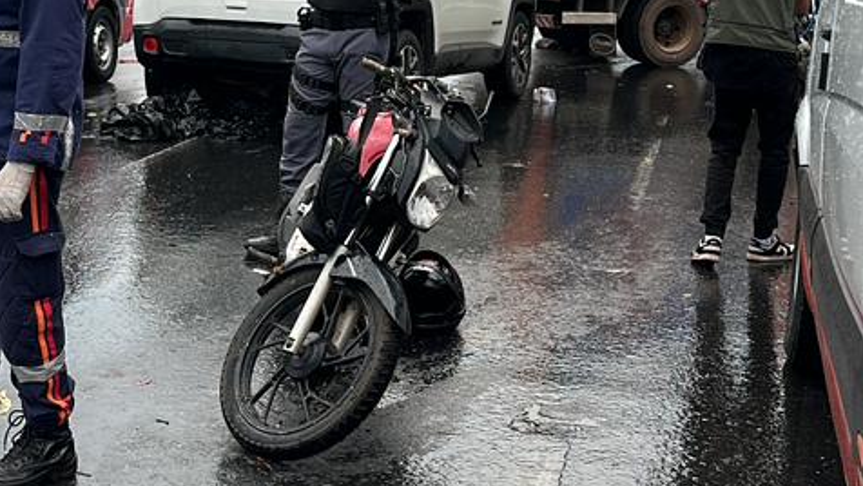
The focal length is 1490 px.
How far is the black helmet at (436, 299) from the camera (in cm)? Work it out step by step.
Endpoints: (428, 249), (428, 338)
Real size ≈ 34.1 cm
Size in pixels = 338 − 249 = 89 px
Depth = focal length × real size ÷ size in pixels = 1490 × 34.1 ÷ 89 = 570.9 cm
